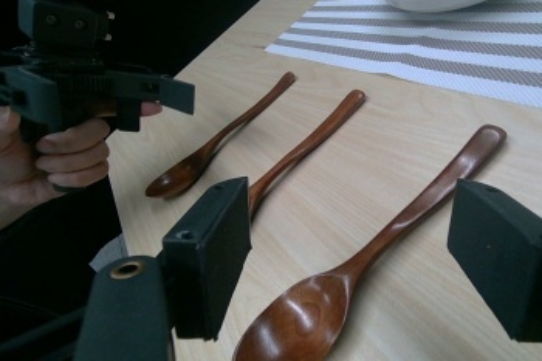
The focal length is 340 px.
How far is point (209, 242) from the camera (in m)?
0.071
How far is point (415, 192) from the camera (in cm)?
18.8
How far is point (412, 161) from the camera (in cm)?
20.4
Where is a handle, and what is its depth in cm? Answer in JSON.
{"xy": [490, 137], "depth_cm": 17.7}
